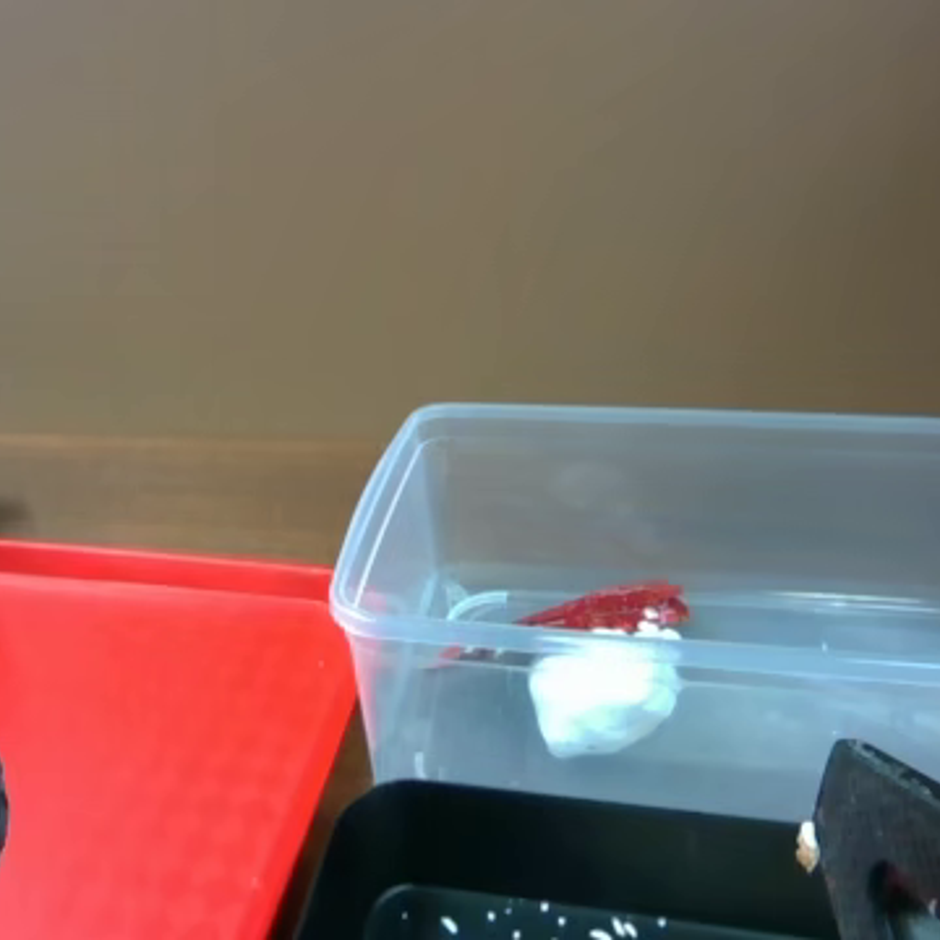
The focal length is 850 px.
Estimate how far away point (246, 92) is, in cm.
55.4
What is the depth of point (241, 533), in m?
0.522
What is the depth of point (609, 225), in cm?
55.7
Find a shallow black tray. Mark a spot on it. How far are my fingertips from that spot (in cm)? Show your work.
Where the fingertips would meet: pixel (407, 779), depth ≈ 9.5 cm
Shallow black tray: pixel (460, 852), depth ≈ 28.8 cm
Forward = object depth − fingertip depth = 28.8 − 9.5 = 19.3 cm
Right of the fingertips ≈ 1.8 cm
Down from the fingertips ≈ 9.6 cm
Distance = √(forward² + right² + down²) = √(19.3² + 1.8² + 9.6²) = 21.6 cm
